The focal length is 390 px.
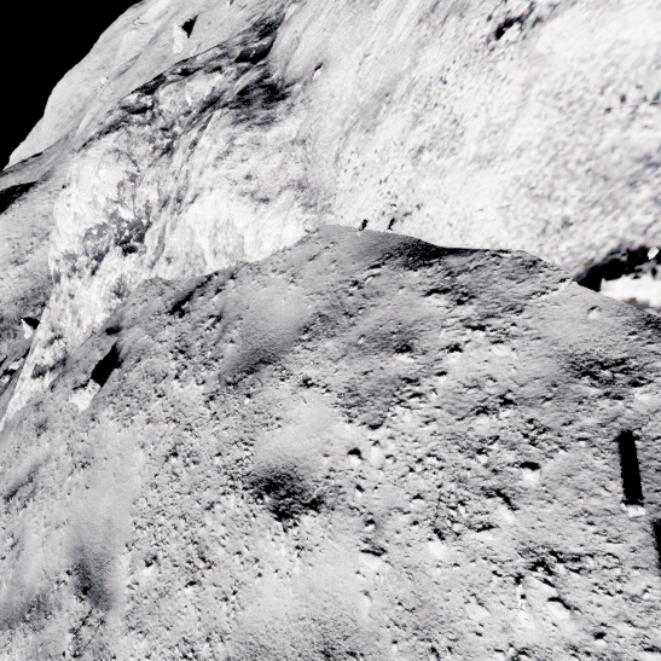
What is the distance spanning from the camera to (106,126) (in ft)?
26.2

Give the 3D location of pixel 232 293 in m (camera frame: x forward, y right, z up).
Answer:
(4.17, -1.06, 0.40)

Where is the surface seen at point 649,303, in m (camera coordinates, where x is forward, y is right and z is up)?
(1.76, 1.41, 0.11)

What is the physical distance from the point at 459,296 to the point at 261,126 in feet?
12.1

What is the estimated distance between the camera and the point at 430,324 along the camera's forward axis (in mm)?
2409

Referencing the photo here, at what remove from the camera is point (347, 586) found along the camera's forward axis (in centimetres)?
199

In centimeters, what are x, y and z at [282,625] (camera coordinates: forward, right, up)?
(211, -27, -167)

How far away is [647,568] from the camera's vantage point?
139cm

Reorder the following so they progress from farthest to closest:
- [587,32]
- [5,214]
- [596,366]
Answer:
[5,214], [587,32], [596,366]

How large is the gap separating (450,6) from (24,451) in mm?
8137

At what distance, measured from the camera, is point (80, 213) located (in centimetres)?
758

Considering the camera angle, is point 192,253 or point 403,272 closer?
point 403,272

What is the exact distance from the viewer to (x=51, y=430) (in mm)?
5837

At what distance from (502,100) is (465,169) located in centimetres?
43

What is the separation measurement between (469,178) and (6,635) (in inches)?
243

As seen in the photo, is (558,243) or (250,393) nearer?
(558,243)

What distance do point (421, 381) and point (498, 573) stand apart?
38.9 inches

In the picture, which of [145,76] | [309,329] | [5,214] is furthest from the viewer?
[5,214]

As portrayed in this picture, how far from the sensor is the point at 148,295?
239 inches

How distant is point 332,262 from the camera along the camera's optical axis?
329 cm

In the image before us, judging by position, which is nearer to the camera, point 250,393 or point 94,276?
point 250,393

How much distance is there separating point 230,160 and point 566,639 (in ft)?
16.9

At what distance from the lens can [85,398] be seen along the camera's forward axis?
5229 mm
